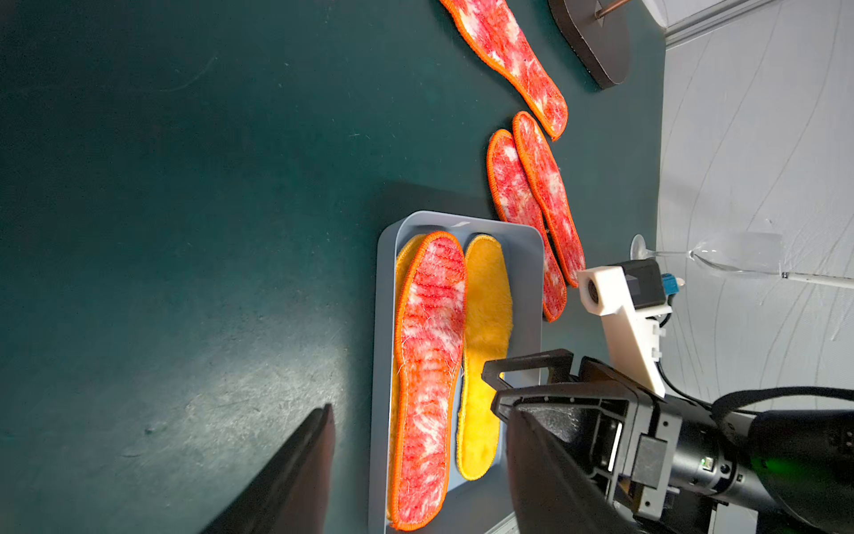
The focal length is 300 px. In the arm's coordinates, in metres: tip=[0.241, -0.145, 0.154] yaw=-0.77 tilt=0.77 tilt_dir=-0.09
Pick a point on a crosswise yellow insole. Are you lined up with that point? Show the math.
Crosswise yellow insole: at (490, 303)
Spot straight below the gripper: (299, 332)
Error right in the image ~ 0.187 m
Error up in the image ~ 0.004 m
Image right, in the arm's axes = (cos(yaw), sin(yaw)) = (cos(-0.77), sin(-0.77)) = (0.718, -0.696)
Image up, in the arm's axes = (-sin(yaw), cos(yaw)) = (0.696, 0.718)
Move = error right * image right + error up * image up = 0.187 * (0.718, -0.696) + 0.004 * (0.696, 0.718) = (0.137, -0.127) m
New position = tip + move = (0.241, -0.145) + (0.137, -0.127) = (0.378, -0.272) m
Length of the move = sqrt(0.137**2 + (-0.127)**2) = 0.187 m
Lined up (within 0.02 m)? 0.187 >= 0.02, so no
